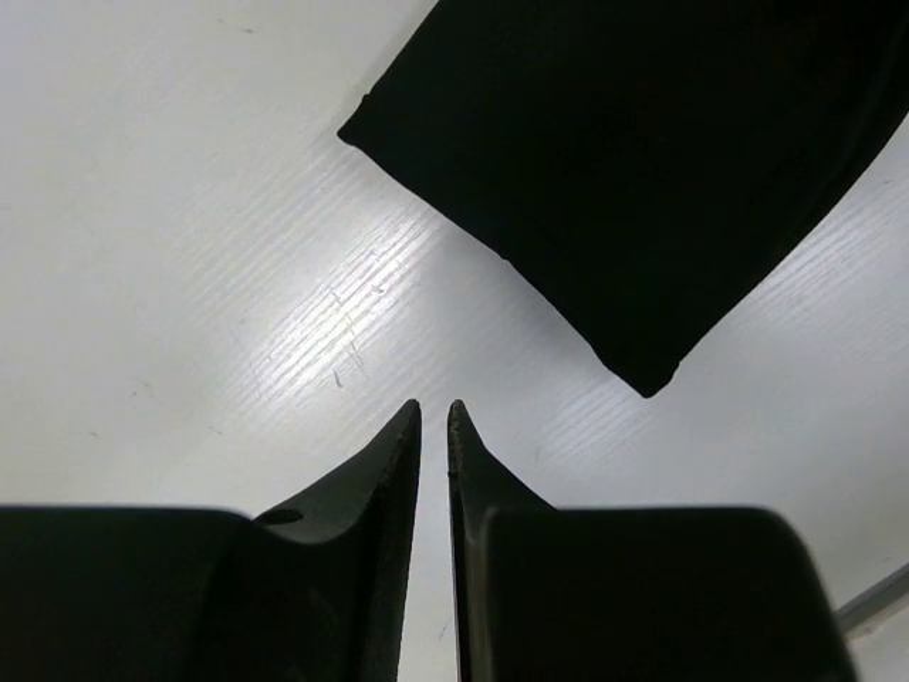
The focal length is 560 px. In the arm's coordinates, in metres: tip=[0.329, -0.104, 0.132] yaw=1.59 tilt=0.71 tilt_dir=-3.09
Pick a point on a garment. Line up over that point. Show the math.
Garment: pixel (642, 152)
Going straight down, the gripper lands at: (448, 336)
Offset right in the image ≈ 0.085 m
Offset up in the image ≈ 0.084 m
Image right, in the arm's axes = (cos(yaw), sin(yaw)) = (cos(1.59), sin(1.59)) = (-0.019, 1.000)
Image up, in the arm's axes = (-sin(yaw), cos(yaw)) = (-1.000, -0.019)
Move = offset right * image right + offset up * image up = 0.085 * (-0.019, 1.000) + 0.084 * (-1.000, -0.019) = (-0.086, 0.083) m
Target = tip + move = (0.329, -0.104) + (-0.086, 0.083) = (0.243, -0.021) m
Length of the move = sqrt((-0.086)^2 + 0.083^2) = 0.120 m
Lined up before moving (within 0.02 m)? 0.120 >= 0.02, so no
